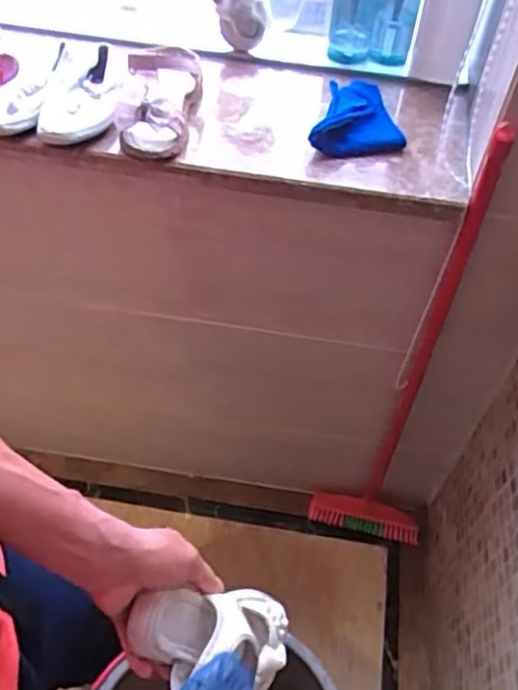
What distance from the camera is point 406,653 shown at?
3.990 feet

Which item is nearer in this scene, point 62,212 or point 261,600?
point 261,600

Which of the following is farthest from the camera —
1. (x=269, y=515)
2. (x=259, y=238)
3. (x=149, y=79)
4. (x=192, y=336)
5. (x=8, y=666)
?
(x=269, y=515)

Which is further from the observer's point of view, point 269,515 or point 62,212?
point 269,515

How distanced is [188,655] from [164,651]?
0.03 m

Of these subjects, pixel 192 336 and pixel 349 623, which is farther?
pixel 349 623

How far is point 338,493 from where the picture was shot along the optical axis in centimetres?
137.3

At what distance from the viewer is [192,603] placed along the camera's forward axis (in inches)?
21.62

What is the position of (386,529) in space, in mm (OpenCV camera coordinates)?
(276, 399, 1327)

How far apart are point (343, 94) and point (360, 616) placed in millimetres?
985

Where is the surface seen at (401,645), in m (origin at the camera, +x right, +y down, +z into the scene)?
(0.286, 0.604, 1.235)

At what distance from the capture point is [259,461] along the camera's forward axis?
53.26 inches

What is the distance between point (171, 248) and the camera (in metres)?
0.90

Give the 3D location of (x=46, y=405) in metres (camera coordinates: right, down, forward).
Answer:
(-0.428, 0.122, 1.271)

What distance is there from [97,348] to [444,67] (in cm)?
72.0

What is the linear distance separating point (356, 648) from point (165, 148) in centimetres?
101.6

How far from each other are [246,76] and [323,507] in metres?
0.91

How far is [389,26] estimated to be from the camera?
839mm

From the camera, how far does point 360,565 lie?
1280 mm

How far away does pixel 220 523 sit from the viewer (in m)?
1.39

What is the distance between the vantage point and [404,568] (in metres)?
1.31

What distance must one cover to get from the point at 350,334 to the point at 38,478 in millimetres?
608

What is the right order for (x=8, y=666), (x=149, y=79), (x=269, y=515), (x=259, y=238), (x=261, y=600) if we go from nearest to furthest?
(x=8, y=666) < (x=261, y=600) < (x=149, y=79) < (x=259, y=238) < (x=269, y=515)
